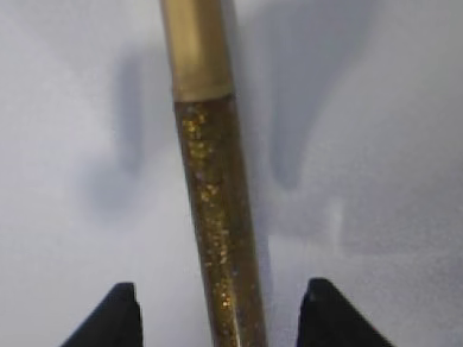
### How far is it from the fingertips to the gold glitter glue pen @ 210,209?
(A) 0.039 m
(B) 0.024 m
B

